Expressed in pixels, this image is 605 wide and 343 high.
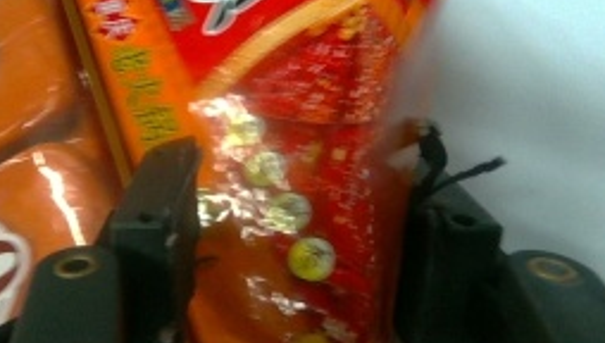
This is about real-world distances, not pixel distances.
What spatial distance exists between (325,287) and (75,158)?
6.5cm

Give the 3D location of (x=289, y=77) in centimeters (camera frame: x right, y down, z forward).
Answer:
(-0.3, -2.2, 12.1)

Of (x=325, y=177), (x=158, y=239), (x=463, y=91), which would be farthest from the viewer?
(x=463, y=91)

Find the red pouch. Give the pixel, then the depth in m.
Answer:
[287,113], 0.118 m

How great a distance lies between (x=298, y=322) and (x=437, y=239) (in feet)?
0.11

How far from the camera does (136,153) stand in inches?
4.62

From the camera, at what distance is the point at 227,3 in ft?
0.45

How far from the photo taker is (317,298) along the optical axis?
9.9 cm

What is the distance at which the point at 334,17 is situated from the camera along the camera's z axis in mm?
123

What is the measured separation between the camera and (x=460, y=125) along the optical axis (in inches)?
5.04

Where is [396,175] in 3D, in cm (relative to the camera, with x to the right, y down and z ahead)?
(1.6, 0.1, 9.2)

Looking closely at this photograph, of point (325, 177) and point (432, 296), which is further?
point (325, 177)

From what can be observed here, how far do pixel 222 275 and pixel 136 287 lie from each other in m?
0.03

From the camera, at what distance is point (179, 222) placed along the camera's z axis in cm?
7.8

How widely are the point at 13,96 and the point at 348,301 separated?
0.10 m

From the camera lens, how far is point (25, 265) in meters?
0.10

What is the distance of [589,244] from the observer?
0.11 metres

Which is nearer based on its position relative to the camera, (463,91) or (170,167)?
(170,167)
